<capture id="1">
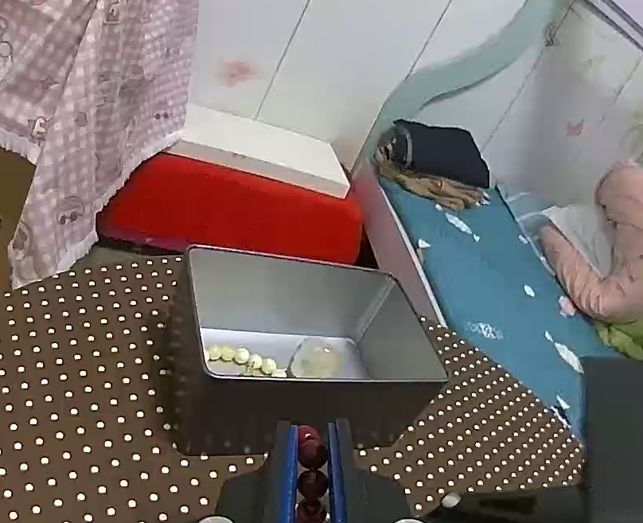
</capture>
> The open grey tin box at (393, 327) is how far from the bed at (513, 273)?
1.15 m or so.
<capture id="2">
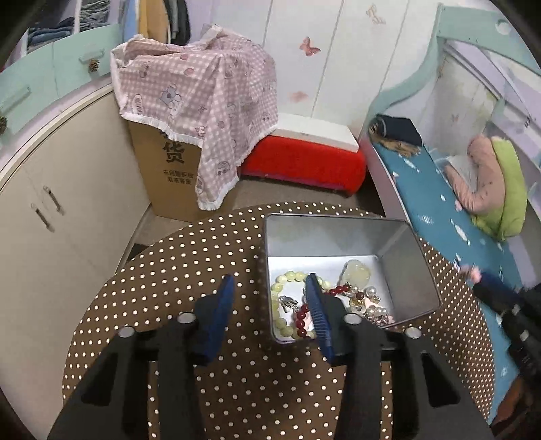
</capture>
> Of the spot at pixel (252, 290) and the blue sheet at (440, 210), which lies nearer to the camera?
The spot at pixel (252, 290), by the look of it.
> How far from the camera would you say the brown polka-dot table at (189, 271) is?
The depth is 0.19 m.
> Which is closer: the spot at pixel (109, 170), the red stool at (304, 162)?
The spot at pixel (109, 170), it seems.
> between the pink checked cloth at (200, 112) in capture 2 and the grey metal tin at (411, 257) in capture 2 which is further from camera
Farther: the pink checked cloth
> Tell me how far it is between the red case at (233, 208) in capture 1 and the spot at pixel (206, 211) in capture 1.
They're about 0.08 m apart.
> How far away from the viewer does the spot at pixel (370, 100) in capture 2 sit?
Approximately 1.13 m.
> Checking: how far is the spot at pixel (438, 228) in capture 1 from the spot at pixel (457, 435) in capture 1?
Somewhere around 1.08 m.
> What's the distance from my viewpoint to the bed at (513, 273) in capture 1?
Around 1.36 m.
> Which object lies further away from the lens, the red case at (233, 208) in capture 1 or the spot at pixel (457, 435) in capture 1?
The red case at (233, 208) in capture 1, I'd say.
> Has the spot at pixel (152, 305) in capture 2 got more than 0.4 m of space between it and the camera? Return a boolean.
false
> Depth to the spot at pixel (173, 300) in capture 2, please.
Estimated at 0.17 m.
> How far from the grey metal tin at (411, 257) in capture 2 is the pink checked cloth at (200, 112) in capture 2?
The distance is about 0.68 m.
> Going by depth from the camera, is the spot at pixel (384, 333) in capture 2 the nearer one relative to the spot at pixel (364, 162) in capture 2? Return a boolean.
true
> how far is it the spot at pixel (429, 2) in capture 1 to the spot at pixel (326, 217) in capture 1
The distance is about 0.79 m.
